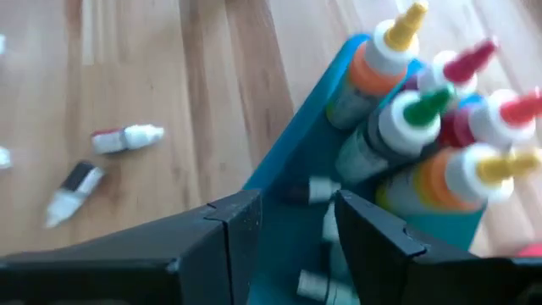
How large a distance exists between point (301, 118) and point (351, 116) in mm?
48

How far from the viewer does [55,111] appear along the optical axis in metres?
0.223

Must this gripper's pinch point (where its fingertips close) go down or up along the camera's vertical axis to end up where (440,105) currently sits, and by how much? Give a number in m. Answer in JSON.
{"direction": "up", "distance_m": 0.039}

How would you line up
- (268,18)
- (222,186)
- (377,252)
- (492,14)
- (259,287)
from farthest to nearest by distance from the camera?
(492,14), (268,18), (222,186), (259,287), (377,252)

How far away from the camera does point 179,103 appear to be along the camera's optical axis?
236 mm

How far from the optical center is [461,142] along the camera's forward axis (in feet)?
0.530

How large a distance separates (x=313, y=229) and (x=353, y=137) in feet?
0.260

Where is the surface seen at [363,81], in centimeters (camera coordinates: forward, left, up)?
(17.2, -5.5, 4.4)

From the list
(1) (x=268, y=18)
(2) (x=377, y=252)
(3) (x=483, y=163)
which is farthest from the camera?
(1) (x=268, y=18)

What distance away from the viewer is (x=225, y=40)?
0.259 meters

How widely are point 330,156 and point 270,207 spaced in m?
0.065

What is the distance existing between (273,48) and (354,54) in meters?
0.106

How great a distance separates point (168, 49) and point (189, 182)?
0.414 feet

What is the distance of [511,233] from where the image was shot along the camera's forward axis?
0.228m

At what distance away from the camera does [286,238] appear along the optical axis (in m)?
0.210

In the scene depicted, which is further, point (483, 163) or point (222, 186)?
point (222, 186)

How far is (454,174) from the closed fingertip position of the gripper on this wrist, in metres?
0.088

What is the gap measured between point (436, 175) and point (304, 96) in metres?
0.133

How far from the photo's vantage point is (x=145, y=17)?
0.847ft

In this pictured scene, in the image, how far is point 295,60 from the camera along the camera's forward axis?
25.9 cm

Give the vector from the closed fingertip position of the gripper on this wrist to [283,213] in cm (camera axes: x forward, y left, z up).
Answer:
(10.6, 0.5, -2.9)

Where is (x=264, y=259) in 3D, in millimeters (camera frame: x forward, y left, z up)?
(203, 9, -79)

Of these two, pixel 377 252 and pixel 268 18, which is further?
pixel 268 18

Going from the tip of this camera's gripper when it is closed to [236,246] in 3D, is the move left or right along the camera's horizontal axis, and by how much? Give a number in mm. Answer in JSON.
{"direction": "left", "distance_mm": 20}

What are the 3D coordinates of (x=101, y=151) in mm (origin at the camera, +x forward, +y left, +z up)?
(204, 131, 1)

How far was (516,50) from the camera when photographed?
287mm
